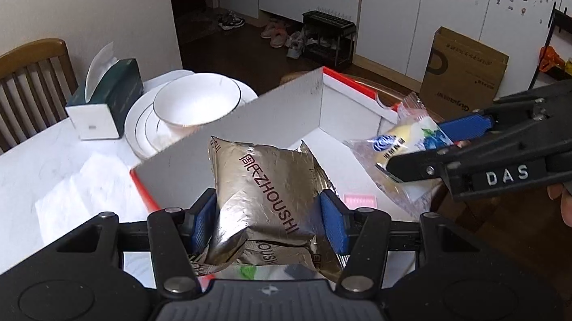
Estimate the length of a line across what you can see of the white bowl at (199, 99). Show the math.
Physical span ≈ 11.8 cm
Edges: (154, 111), (239, 88)
Span in pixels = √((239 − 154)² + (111 − 88)²) = 88 px
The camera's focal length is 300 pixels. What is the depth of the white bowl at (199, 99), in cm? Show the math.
Depth = focal length × physical span ÷ span in pixels = 300 × 11.8 ÷ 88 = 40.2 cm
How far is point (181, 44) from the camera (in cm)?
252.3
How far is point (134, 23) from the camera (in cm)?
114.1
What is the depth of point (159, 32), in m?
1.248
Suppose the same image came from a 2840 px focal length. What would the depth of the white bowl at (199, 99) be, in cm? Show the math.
Depth = focal length × physical span ÷ span in pixels = 2840 × 11.8 ÷ 88 = 380.8 cm
